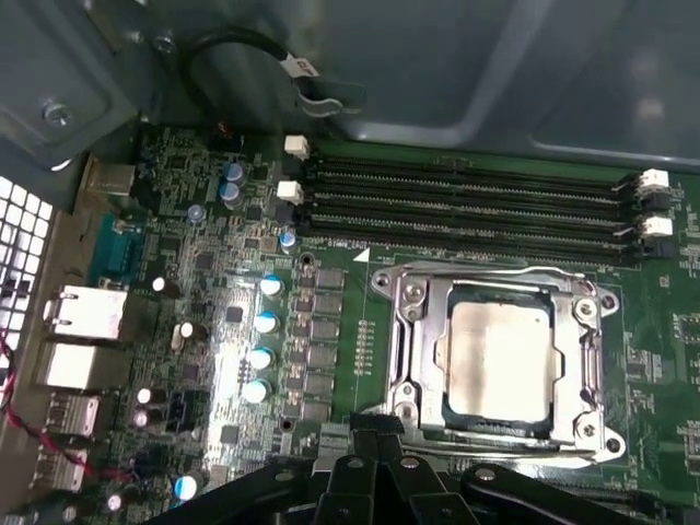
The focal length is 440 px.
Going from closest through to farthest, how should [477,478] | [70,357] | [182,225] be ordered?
1. [477,478]
2. [70,357]
3. [182,225]

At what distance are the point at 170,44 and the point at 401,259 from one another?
11.8 cm

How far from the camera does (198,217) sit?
0.614ft

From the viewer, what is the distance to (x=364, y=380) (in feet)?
0.572

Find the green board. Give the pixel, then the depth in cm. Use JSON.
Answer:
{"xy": [220, 329], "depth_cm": 17.9}

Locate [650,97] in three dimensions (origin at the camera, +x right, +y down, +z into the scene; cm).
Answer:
(10.8, -6.1, 15.4)

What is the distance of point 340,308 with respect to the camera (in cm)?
18.0

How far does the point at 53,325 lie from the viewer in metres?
0.148

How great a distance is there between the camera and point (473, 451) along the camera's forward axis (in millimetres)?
166

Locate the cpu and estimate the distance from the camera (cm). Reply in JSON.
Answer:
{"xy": [498, 362], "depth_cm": 16.9}

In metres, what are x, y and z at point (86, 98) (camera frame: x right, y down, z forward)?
(-0.078, -0.051, 0.127)

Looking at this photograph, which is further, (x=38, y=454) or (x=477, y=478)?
(x=38, y=454)

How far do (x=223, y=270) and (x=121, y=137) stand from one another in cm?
7.2

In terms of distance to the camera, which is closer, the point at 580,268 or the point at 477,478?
the point at 477,478

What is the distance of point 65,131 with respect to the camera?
130 millimetres

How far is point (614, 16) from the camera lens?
0.123 meters

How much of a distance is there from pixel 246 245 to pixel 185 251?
0.027 m

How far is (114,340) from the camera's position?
0.504 feet

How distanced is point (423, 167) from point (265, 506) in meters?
0.146
